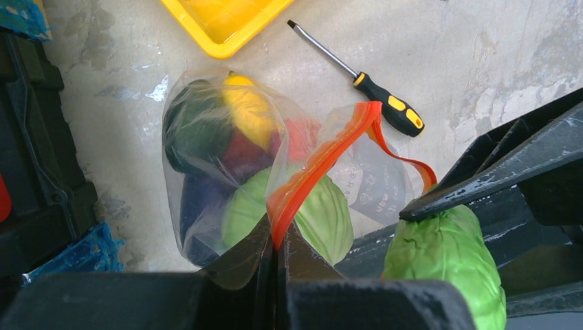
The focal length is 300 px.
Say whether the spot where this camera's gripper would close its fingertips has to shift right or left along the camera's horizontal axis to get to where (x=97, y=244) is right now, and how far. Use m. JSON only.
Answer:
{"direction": "left", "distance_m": 0.158}

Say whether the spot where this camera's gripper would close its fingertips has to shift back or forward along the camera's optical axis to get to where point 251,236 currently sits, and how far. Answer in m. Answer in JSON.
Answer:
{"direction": "back", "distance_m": 0.045}

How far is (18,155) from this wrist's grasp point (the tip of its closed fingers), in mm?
189

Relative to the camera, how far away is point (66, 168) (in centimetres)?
27.5

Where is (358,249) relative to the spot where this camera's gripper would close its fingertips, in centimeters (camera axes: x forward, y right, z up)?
(24.7, 9.2, -8.7)

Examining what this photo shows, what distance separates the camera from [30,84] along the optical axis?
0.204 meters

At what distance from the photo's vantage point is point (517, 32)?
38.0 cm

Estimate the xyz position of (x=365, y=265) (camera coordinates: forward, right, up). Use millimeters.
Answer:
(401, 95, -135)

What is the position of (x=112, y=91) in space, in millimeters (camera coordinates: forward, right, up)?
(305, -190, 78)

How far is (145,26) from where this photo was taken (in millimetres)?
300

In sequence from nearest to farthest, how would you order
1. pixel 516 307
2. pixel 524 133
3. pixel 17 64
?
pixel 516 307 → pixel 524 133 → pixel 17 64

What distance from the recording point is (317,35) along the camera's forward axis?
1.094 ft

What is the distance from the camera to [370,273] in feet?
1.324

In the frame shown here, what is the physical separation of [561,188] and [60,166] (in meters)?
0.363

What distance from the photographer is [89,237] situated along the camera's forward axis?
0.239 metres

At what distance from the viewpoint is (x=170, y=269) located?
35.3 cm

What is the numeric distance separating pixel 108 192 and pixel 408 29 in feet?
1.289

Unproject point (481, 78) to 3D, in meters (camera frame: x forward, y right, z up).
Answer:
(0.383, 0.243, 0.115)

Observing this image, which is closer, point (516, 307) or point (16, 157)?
point (516, 307)

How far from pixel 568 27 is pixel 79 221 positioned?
1.974 ft

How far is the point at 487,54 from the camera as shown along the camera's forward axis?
1.239 ft

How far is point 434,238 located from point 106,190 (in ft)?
1.094

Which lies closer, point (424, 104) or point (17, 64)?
point (17, 64)

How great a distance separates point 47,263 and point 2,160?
0.074 metres

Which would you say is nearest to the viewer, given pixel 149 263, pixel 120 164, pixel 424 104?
pixel 120 164

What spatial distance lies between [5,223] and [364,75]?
0.333 meters

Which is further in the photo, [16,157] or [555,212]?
[16,157]
